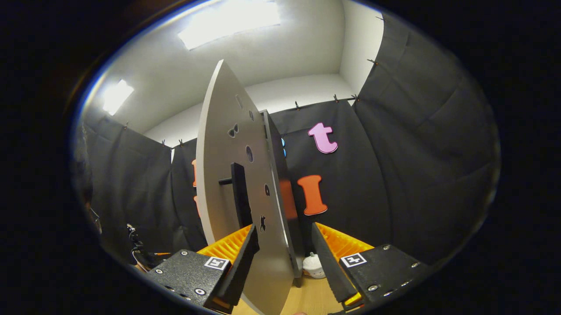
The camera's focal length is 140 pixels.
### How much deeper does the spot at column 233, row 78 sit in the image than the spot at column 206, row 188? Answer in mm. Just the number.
176

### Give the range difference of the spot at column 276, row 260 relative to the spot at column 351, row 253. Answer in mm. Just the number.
213

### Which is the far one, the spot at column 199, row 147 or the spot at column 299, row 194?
spot at column 299, row 194

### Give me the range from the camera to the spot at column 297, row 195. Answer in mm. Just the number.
880

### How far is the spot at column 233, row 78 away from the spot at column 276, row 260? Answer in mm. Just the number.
579

